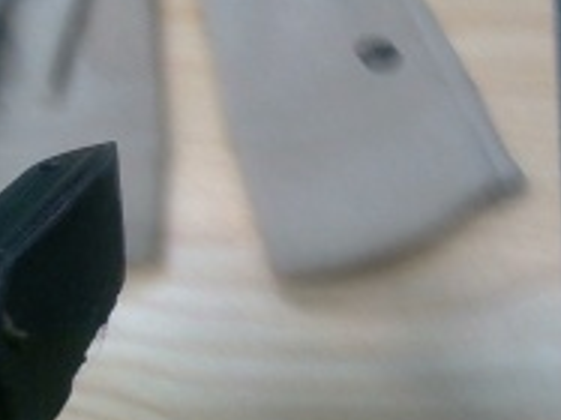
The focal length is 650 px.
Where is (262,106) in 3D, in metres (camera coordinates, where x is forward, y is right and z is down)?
(0.224, -0.006, -0.036)

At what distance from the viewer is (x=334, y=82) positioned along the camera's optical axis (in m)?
0.225

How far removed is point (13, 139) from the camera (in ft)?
0.771

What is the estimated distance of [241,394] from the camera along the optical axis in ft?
0.600

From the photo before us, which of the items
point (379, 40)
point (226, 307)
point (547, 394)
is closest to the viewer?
point (547, 394)

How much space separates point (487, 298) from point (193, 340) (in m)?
0.086

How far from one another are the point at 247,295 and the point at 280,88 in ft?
0.243

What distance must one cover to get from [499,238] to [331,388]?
0.069 metres

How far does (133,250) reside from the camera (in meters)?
0.206

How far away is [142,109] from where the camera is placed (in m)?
0.234

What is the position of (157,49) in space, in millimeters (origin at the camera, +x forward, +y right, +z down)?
(254, -48, -63)

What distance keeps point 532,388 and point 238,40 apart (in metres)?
0.153

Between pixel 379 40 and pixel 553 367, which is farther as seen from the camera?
pixel 379 40

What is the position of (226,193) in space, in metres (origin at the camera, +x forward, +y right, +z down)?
(0.219, -0.018, -0.006)

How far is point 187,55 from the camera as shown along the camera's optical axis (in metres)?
0.258

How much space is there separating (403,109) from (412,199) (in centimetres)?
3.6

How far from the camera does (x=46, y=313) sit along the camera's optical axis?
0.075 m

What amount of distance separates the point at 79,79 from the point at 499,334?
0.168m

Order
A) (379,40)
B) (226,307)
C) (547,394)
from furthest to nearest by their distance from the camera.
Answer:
(379,40)
(226,307)
(547,394)

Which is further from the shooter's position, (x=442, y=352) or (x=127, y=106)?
(x=127, y=106)

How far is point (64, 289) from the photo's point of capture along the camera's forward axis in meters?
0.079

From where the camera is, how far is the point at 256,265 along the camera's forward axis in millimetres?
204
